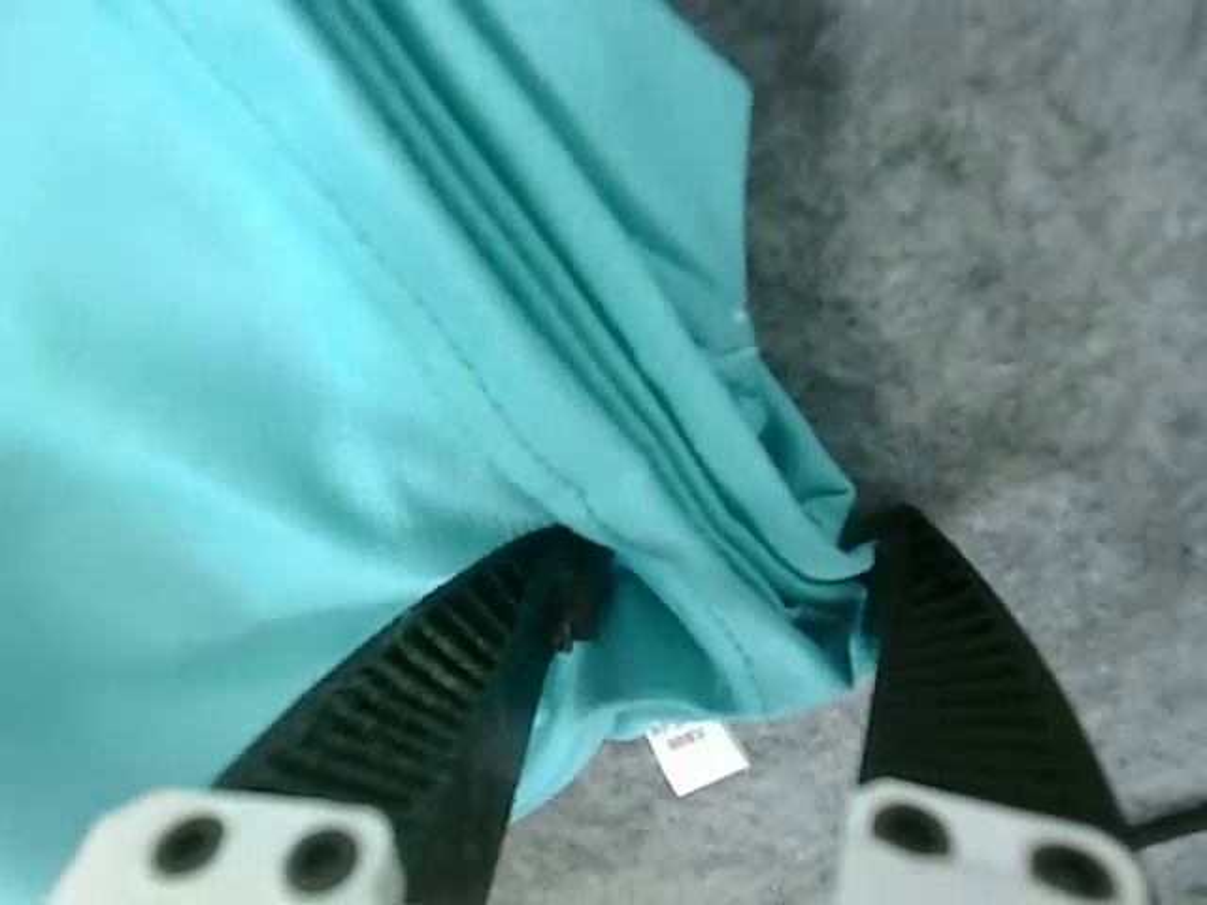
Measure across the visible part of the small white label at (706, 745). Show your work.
Physical span ~ 1.4 cm
Edges: (660, 766), (731, 735)
Apparent span = sqrt((731 - 660)**2 + (766 - 735)**2) = 77 px
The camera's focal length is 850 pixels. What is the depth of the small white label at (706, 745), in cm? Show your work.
Depth = focal length * physical span / apparent span = 850 * 1.4 / 77 = 15.5 cm
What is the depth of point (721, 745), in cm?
14.0
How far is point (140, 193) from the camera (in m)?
0.098
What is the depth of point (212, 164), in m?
0.096
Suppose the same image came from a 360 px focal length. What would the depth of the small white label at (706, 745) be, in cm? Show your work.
Depth = focal length * physical span / apparent span = 360 * 1.4 / 77 = 6.5 cm
